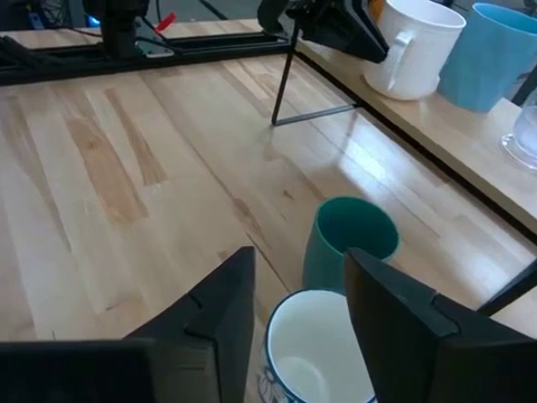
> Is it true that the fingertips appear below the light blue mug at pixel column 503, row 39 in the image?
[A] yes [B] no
[A]
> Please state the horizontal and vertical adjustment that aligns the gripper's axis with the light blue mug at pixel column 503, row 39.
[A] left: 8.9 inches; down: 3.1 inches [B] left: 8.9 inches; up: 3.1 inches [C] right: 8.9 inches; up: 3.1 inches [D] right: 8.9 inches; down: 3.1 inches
[C]
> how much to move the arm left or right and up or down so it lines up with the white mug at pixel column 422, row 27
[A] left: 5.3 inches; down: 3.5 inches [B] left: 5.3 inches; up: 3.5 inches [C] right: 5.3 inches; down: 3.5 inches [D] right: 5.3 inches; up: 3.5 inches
[D]
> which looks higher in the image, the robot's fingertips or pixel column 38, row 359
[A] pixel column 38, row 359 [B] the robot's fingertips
[B]
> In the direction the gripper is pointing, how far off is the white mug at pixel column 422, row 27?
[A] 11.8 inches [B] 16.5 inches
[A]
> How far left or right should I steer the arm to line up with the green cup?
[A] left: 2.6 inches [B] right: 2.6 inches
[B]
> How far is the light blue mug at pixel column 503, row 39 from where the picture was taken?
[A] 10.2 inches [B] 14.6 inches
[B]
